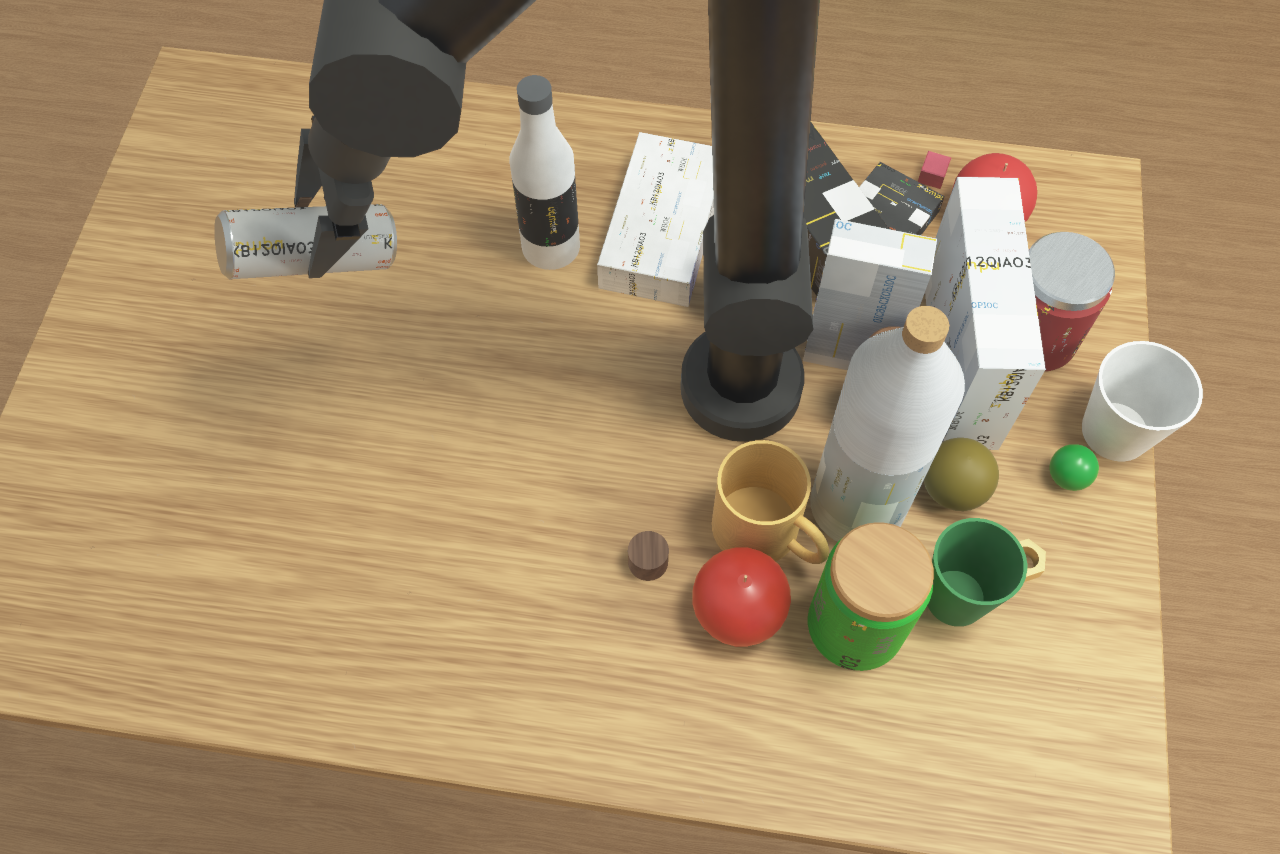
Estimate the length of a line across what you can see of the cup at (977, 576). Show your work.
True size ≈ 8.6 cm
Edges: (973, 622), (984, 519)
Size in pixels = √((984 - 973)² + (622 - 519)²) = 104 px
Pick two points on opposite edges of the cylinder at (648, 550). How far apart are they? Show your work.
True size ≈ 4.3 cm
Edges: (648, 531), (648, 580)
Size in pixels = 580 - 531 = 49 px
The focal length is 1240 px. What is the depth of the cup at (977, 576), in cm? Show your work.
Depth = focal length · true size / size in pixels = 1240 · 8.6 / 104 = 102.5 cm
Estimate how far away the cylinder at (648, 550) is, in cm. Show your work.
Depth = focal length · true size / size in pixels = 1240 · 4.3 / 49 = 108.8 cm
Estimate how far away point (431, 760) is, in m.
1.035
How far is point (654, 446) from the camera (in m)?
1.169
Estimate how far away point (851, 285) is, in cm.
108.3
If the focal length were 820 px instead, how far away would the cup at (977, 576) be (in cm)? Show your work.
Depth = focal length · true size / size in pixels = 820 · 8.6 / 104 = 67.8 cm
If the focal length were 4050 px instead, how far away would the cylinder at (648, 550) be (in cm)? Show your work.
Depth = focal length · true size / size in pixels = 4050 · 4.3 / 49 = 355.4 cm
